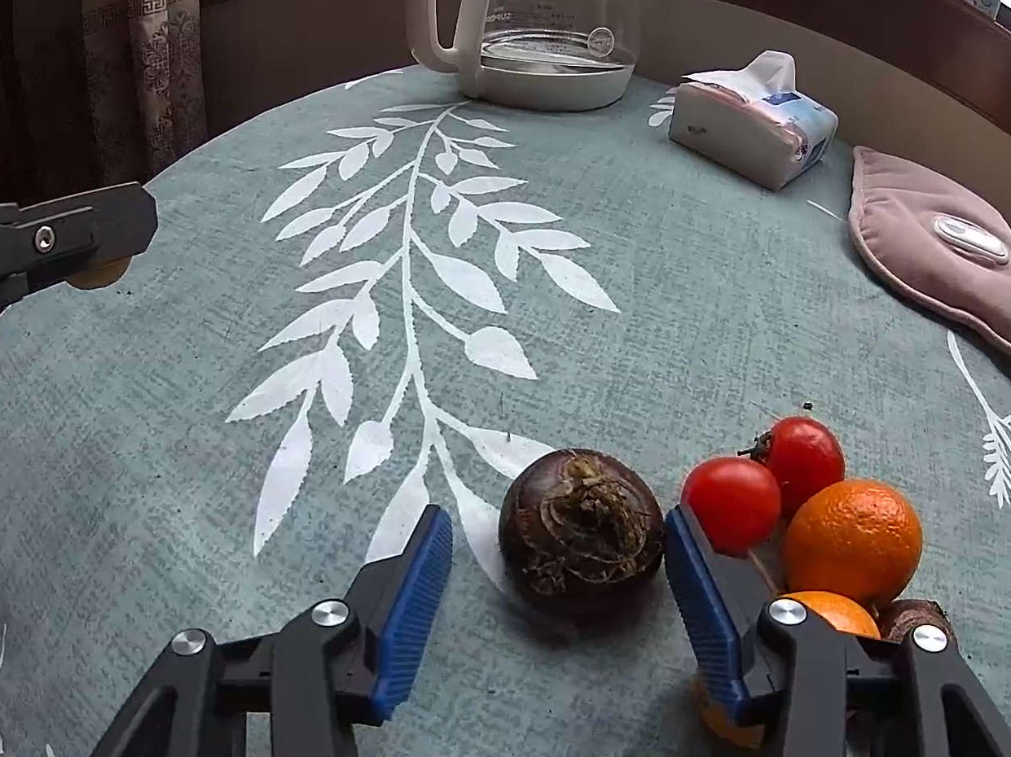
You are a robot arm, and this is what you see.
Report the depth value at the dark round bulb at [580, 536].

roughly 10.5 cm

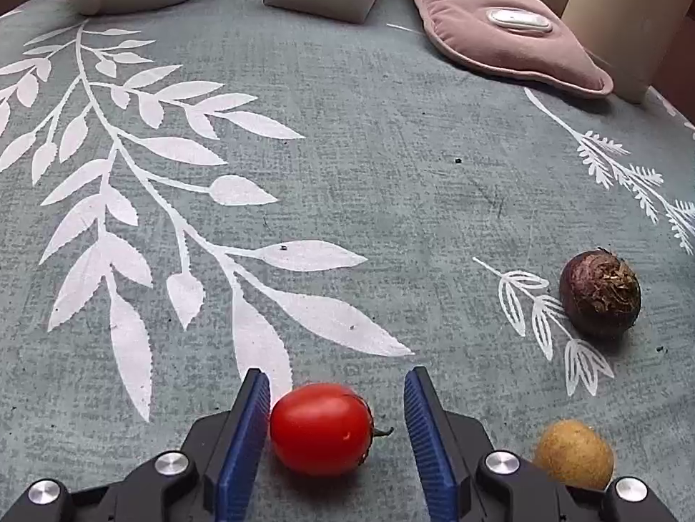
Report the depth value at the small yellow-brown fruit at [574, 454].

roughly 10.8 cm

